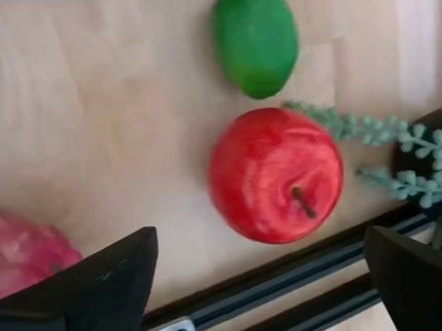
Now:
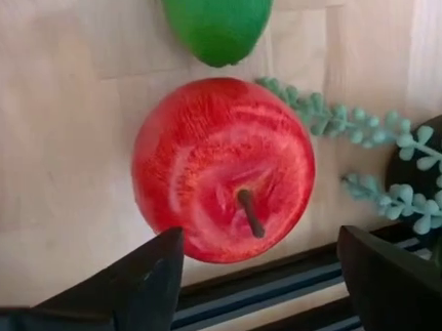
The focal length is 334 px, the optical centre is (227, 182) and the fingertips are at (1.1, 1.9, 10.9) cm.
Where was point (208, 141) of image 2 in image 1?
[271, 156]
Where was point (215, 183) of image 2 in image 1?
[277, 185]
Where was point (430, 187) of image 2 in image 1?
[428, 170]
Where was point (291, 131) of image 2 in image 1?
[325, 142]
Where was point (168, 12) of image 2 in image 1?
[226, 66]
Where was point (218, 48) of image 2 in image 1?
[263, 87]
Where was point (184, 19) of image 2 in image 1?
[238, 71]
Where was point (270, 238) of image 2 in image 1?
[317, 220]
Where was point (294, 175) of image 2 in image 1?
[330, 173]
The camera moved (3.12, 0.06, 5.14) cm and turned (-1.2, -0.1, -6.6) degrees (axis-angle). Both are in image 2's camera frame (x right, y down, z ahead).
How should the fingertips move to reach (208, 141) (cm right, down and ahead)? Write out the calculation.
Match in image 1: (271, 156)
Lens distortion: small
With the camera's turn undone = (271, 156) rotated by (1.2, 0.1, 6.6) degrees = (275, 154)
Parallax in x = 275 - 208 = 67 px
Pixels from centre = 275 - 227 = 48 px
Depth = (focal length * move right - pixels from centre * move ahead) / parallax = (334 * 3.12 - 48 * 5.14) / 67 = (1042.08 - 246.72) / 67 = 795.36 / 67 = 11.9 cm
Right of the camera = (x - centre x) * depth / focal length = (208 - 227) * 11.9 / 334 = -0.7 cm
Down from the camera = (y - centre y) * depth / focal length = (141 - 182) * 11.9 / 334 = -1.5 cm
From the fingertips = (right, down, depth) - fingertips = (-0.7, -1.5, 11.9) - (1.1, 1.9, 10.9) = (-1.8, -3.4, 1.0) cm
Between the fingers? no
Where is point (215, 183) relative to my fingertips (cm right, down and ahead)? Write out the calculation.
Match in image 1: (277, 185)
Lens distortion: small
With the camera's turn undone = (277, 185) rotated by (1.2, 0.1, 6.6) degrees = (277, 184)
Parallax in x = 277 - 215 = 62 px
Pixels from centre = 277 - 227 = 50 px
Depth = (focal length * move right - pixels from centre * move ahead) / parallax = (334 * 3.12 - 50 * 5.14) / 62 = (1042.08 - 257) / 62 = 785.08 / 62 = 12.7 cm
Right of the camera = (x - centre x) * depth / focal length = (215 - 227) * 12.7 / 334 = -0.5 cm
Down from the camera = (y - centre y) * depth / focal length = (183 - 182) * 12.7 / 334 = 0.0 cm
From the fingertips = (right, down, depth) - fingertips = (-0.5, 0.0, 12.7) - (1.1, 1.9, 10.9) = (-1.6, -1.9, 1.8) cm
Between the fingers? no
